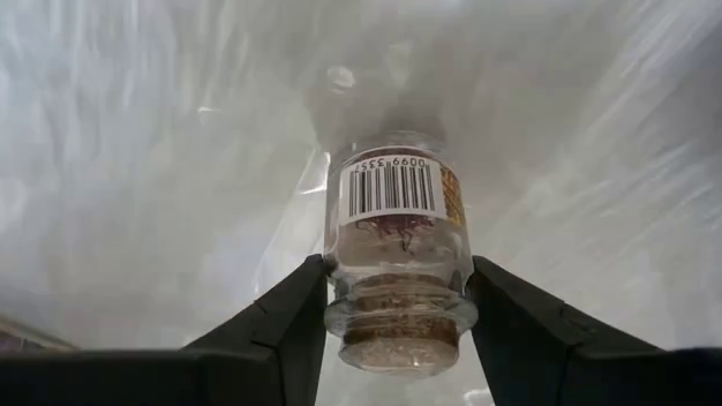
Say the depth of the barcode label located at (391, 189). Use a full sentence. The camera is separated from the barcode label located at (391, 189) by 9.9 cm.
Say the depth of pixel (302, 52). Use a full sentence. The camera is separated from pixel (302, 52) by 10.3 cm.
Say the depth of pixel (171, 208). Use a full sentence. The camera is separated from pixel (171, 208) by 13.7 cm.
Say the depth of pixel (551, 354). Use a full sentence. The camera is separated from pixel (551, 354) by 6.3 cm.
Say the depth of pixel (299, 377). Use a full sentence. The camera is separated from pixel (299, 377) by 7.2 cm.
Say the depth of pixel (706, 313). Use a full sentence. The camera is separated from pixel (706, 313) by 19.8 cm.
Quick check: how far is pixel (17, 310) from the barcode label located at (391, 189)? Use a full sentence. The distance of pixel (17, 310) from the barcode label located at (391, 189) is about 19.0 cm.
Any idea how far pixel (706, 313) is from pixel (551, 354)? Use a full sentence. The segment joining pixel (706, 313) and pixel (551, 354) has a length of 20.8 cm.
